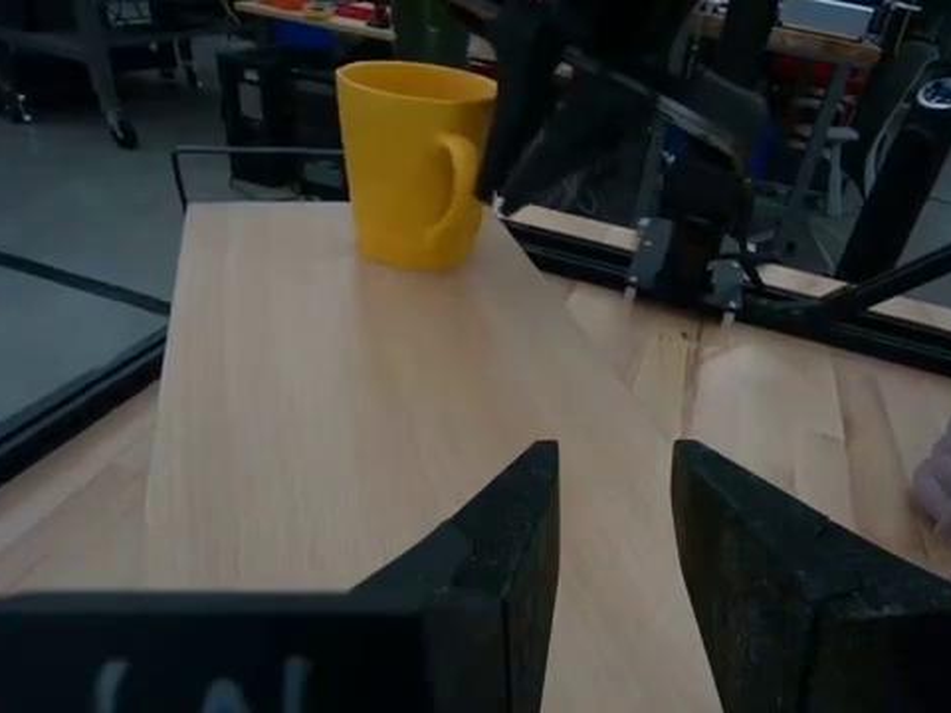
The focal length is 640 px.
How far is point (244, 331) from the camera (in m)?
0.285
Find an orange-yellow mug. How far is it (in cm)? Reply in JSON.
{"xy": [417, 107], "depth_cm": 30.4}
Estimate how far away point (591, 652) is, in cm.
18.4
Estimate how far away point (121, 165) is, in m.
2.897
